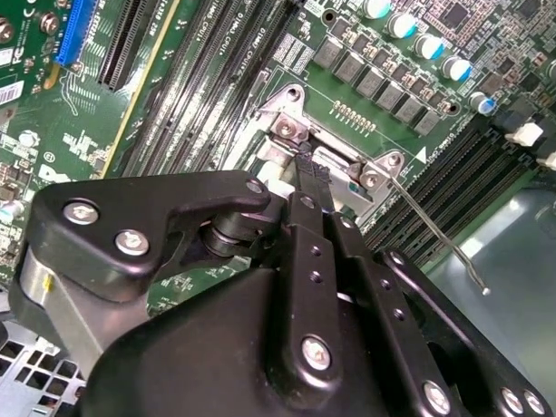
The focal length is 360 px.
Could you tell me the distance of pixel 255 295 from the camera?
3.10 inches

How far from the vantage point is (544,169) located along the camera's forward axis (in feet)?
0.50

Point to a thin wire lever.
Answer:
(448, 243)

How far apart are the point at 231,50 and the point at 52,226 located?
0.10 meters

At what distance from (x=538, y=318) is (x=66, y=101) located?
0.719 feet

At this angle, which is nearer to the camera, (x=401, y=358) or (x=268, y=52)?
(x=401, y=358)

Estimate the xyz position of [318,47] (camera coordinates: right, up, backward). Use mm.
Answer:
(16, 64, -141)

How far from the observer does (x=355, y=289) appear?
0.10 metres

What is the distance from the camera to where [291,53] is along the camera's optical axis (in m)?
0.14

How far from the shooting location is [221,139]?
0.16 m

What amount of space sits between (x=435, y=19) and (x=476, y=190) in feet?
0.27

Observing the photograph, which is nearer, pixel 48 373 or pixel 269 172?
pixel 269 172

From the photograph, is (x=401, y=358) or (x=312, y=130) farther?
(x=312, y=130)

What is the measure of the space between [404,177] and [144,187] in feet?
0.41

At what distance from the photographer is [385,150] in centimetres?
16.5

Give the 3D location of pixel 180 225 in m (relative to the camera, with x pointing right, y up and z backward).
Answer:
(-0.025, -0.004, -0.091)

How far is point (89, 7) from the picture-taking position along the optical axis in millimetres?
133

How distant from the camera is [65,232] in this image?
2.52 inches
